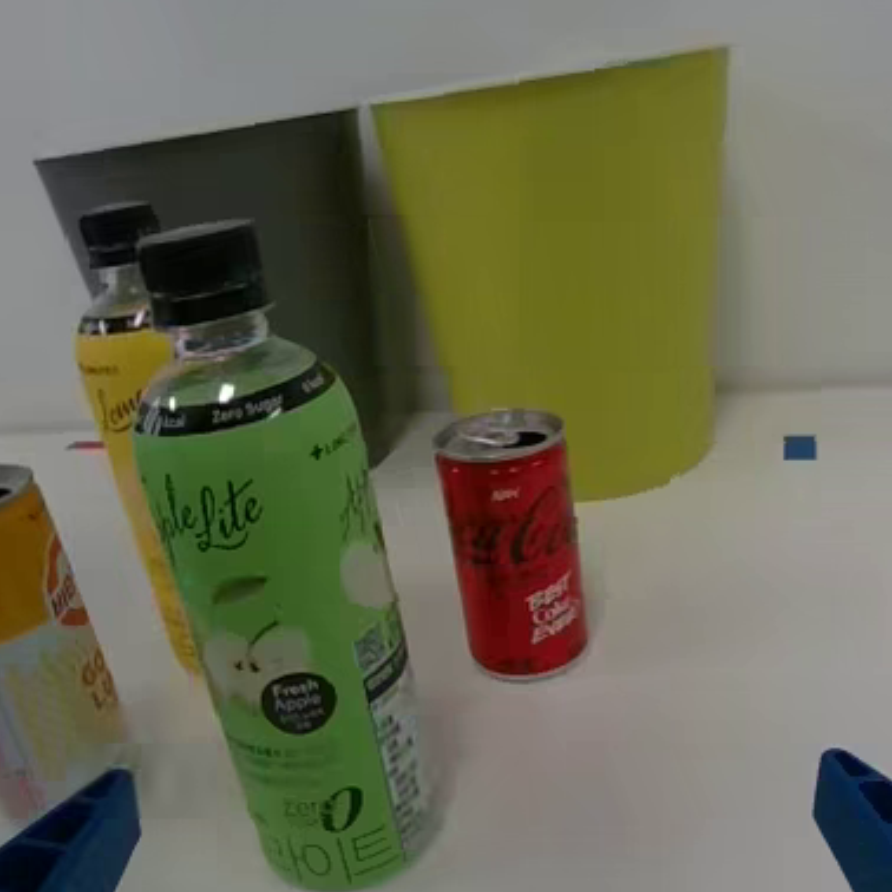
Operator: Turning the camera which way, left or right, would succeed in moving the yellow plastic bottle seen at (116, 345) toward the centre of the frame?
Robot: Left.
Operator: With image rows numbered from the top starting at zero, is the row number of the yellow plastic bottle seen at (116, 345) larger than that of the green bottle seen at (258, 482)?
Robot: No.
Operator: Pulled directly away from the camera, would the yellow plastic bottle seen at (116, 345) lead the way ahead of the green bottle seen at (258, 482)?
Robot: Yes.
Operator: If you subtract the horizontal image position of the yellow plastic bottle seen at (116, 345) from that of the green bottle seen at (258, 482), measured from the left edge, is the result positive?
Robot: Yes.
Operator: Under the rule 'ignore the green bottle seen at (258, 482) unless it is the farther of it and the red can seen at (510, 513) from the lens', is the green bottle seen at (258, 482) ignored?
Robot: Yes.
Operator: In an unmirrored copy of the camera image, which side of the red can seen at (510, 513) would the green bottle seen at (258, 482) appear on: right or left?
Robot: Left.
